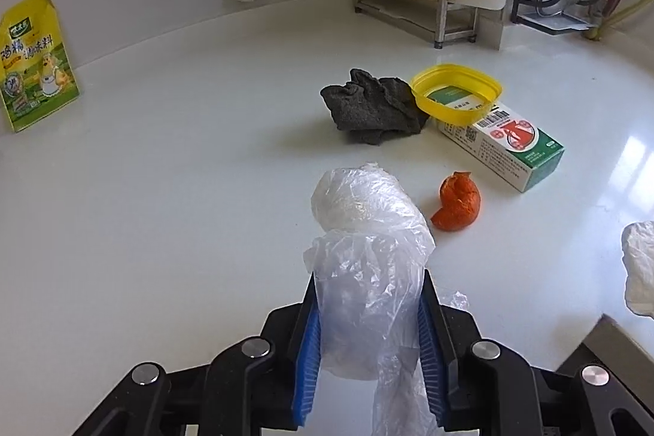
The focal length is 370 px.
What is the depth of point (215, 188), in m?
0.27
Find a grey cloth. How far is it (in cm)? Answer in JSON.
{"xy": [368, 106], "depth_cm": 29.2}
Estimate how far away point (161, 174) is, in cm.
27.6
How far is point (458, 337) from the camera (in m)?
0.09
